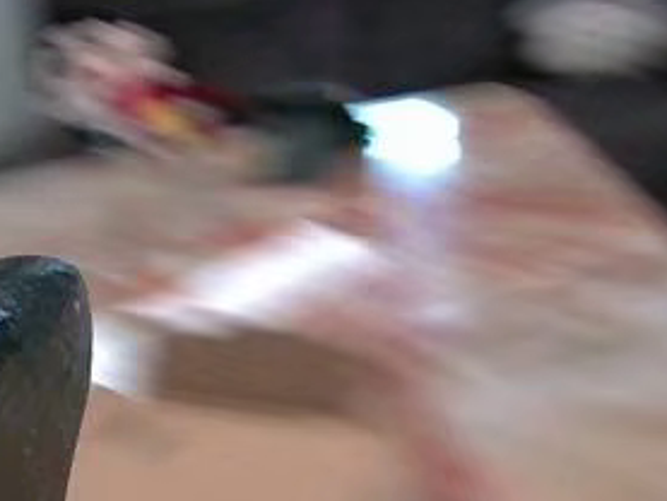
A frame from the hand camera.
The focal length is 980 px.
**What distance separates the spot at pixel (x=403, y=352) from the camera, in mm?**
approx. 455 mm

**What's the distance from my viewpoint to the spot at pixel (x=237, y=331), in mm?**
approx. 376 mm

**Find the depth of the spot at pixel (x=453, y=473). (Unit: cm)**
approx. 35.2 cm

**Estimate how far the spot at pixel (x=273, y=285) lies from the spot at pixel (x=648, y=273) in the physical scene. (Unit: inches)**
approx. 7.5 in

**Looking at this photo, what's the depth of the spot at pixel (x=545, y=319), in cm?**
approx. 46.0 cm

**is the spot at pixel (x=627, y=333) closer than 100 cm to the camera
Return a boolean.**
true

